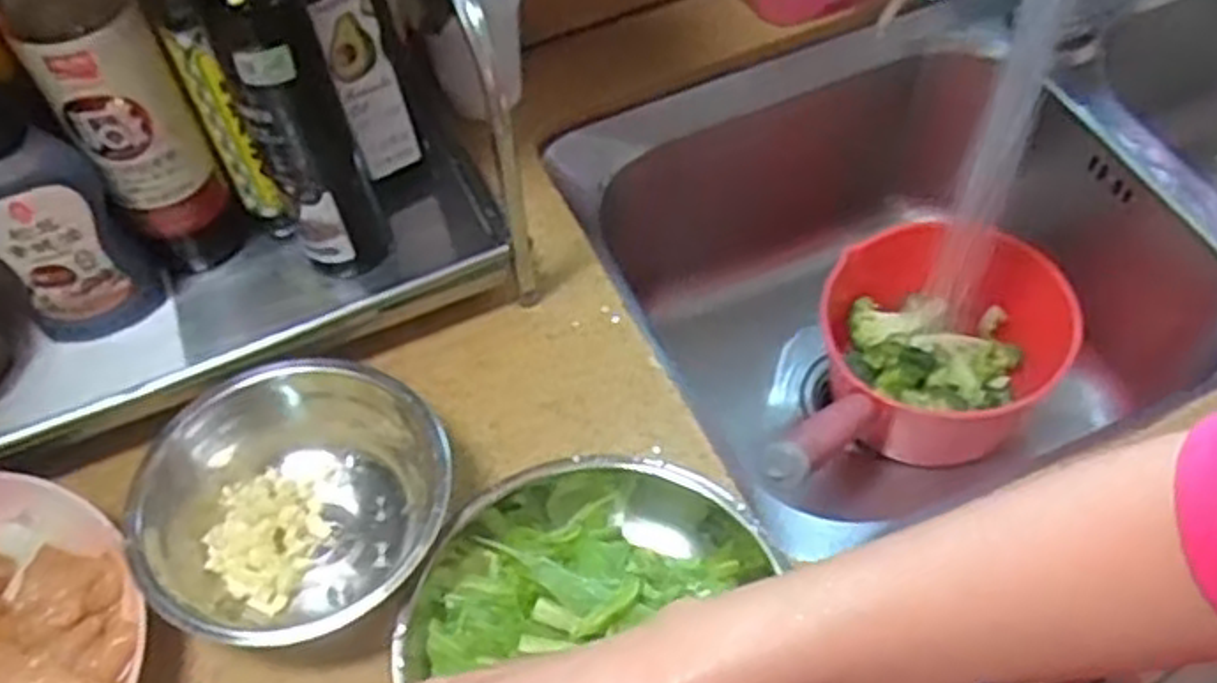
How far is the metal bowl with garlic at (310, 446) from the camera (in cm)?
51.2
